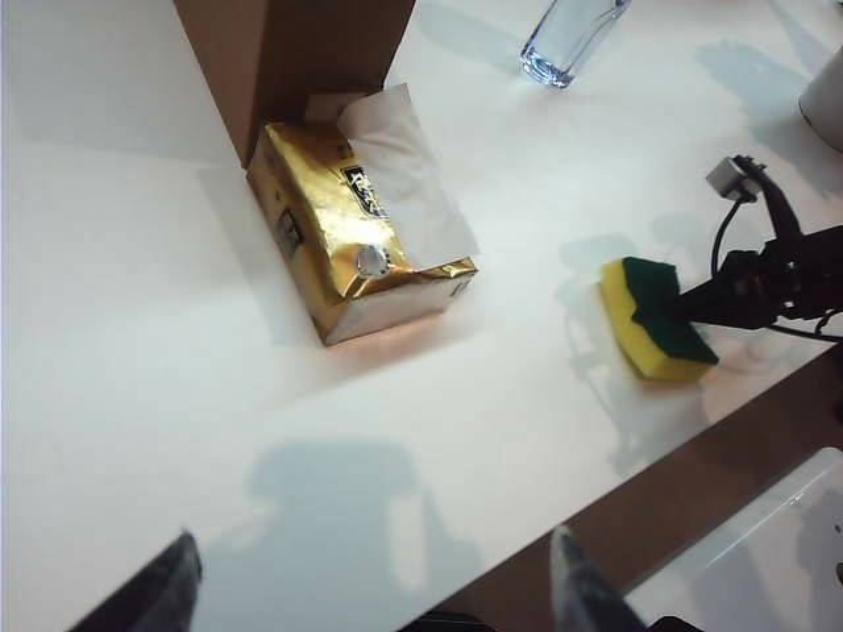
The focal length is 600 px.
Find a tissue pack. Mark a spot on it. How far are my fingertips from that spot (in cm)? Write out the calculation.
Where the fingertips would meet: pixel (374, 557), depth ≈ 9.5 cm
Tissue pack: pixel (356, 277), depth ≈ 34.8 cm
Forward = object depth - fingertip depth = 34.8 - 9.5 = 25.3 cm
Right of the fingertips ≈ -3.5 cm
Down from the fingertips ≈ -6.2 cm
Distance = √(forward² + right² + down²) = √(25.3² + (-3.5)² + (-6.2)²) = 26.3 cm
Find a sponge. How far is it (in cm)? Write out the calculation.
Position in the image: (665, 348)
Edge pixels: (624, 258), (681, 379)
Span in pixels = √((681 - 624)² + (379 - 258)²) = 134 px
Physical span ≈ 11.0 cm
Depth = focal length × physical span / span in pixels = 600 × 11.0 / 134 = 49.3 cm
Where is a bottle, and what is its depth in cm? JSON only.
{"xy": [572, 26], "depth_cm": 56.1}
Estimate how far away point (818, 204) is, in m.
0.73
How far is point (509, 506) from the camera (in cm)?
38.3
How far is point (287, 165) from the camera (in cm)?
36.7
